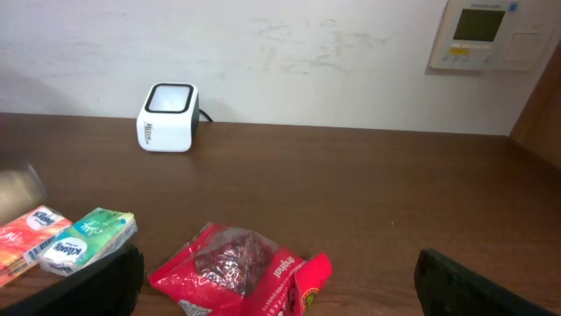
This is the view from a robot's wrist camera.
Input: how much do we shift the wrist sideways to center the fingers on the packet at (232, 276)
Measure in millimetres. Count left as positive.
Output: +40
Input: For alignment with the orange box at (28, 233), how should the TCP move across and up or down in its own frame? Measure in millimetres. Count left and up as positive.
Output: [+250, -115]
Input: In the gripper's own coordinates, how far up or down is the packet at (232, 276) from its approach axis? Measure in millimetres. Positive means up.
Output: -126
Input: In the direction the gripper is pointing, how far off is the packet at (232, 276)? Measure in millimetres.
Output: 110
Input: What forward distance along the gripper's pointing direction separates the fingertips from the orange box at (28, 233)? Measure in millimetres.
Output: 150
